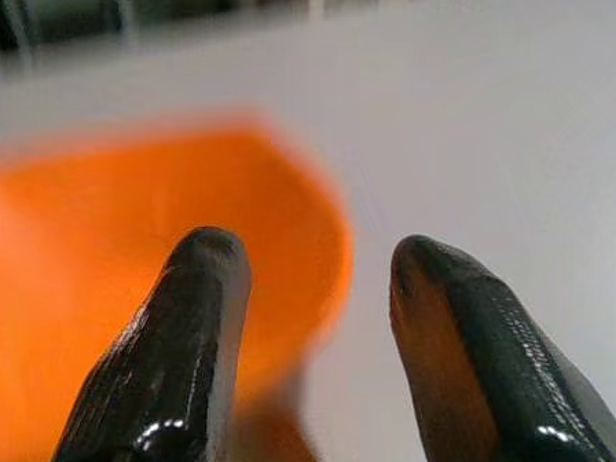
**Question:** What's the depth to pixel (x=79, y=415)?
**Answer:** 0.062 metres or so.

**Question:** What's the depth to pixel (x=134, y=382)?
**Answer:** 0.062 metres or so.

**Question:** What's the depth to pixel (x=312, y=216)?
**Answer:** 0.198 metres or so.

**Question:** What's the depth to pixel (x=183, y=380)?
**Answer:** 0.062 metres or so.

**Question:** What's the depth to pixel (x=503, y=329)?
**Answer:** 0.070 metres or so.

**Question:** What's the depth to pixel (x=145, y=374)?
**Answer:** 0.063 metres or so.

